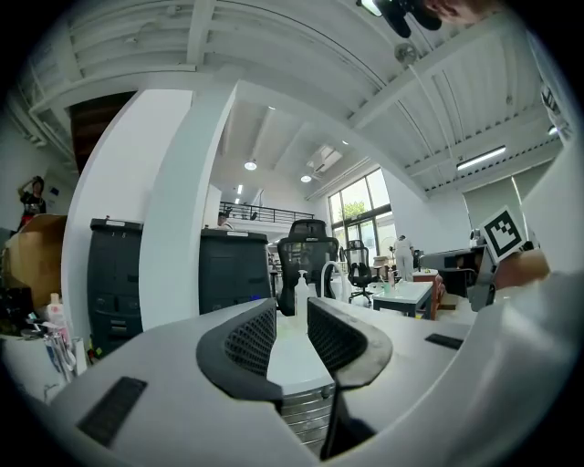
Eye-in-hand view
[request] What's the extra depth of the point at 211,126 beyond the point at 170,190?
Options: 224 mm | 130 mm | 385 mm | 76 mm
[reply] 130 mm
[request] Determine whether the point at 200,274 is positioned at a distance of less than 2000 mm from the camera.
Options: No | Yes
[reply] Yes
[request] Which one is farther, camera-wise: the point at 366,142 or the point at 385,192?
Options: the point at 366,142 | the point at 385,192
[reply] the point at 385,192
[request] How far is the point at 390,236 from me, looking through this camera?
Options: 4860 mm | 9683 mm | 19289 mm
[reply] 4860 mm
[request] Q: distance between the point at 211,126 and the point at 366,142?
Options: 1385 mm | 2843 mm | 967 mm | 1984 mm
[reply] 1984 mm
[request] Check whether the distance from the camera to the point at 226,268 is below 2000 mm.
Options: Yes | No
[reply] Yes
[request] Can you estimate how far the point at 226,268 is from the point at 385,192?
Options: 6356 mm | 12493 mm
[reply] 6356 mm
